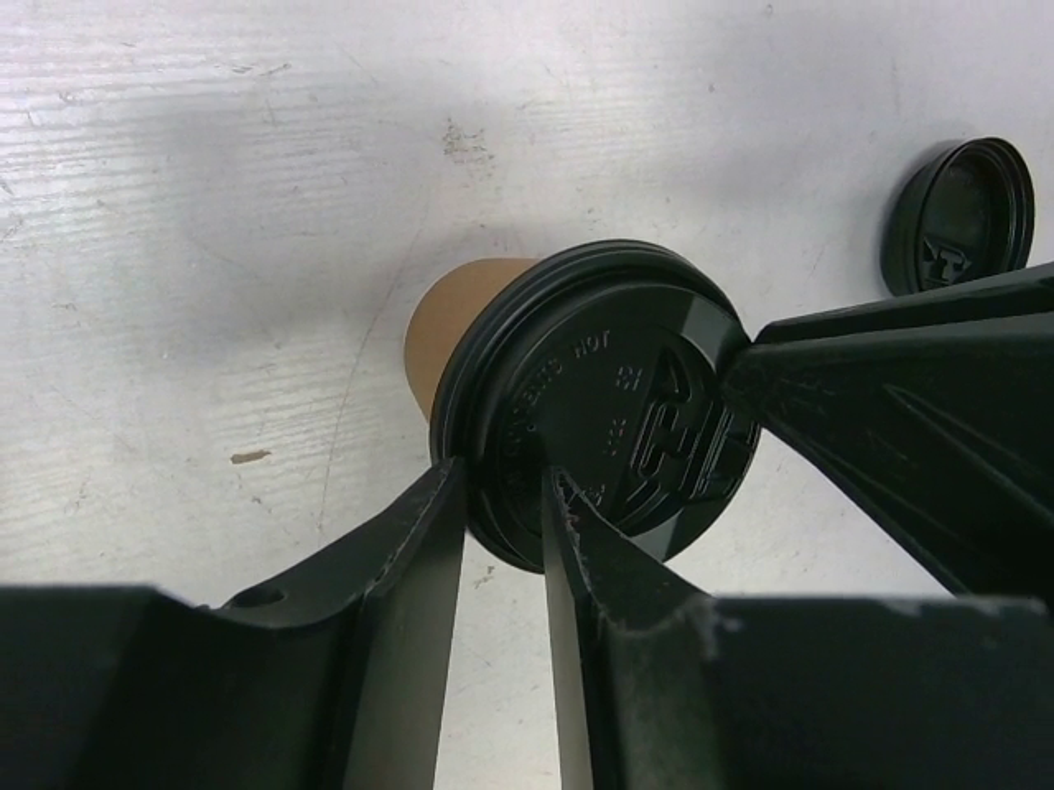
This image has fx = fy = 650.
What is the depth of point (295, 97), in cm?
19.3
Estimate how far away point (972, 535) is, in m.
0.129
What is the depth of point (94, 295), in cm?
18.7
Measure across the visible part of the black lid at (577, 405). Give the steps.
True size ≈ 7.2 cm
Edge pixels: (432, 419), (717, 392)
Size in pixels = √((717 - 432)² + (419 - 392)²) = 286 px
